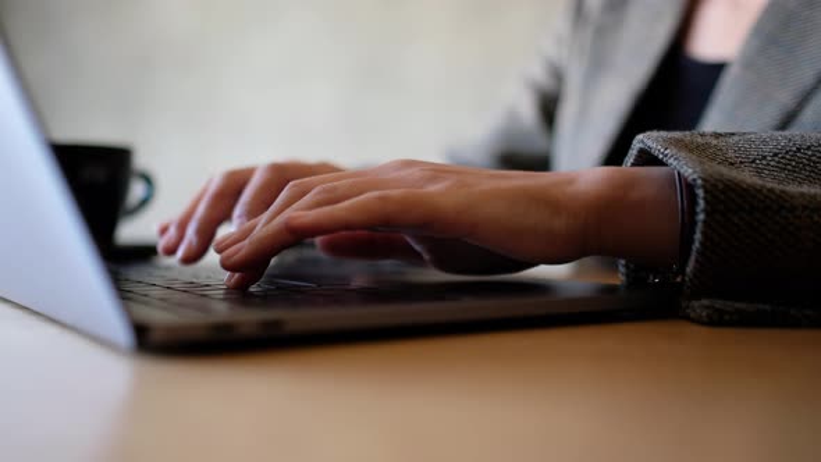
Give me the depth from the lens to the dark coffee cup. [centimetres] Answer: 72.1
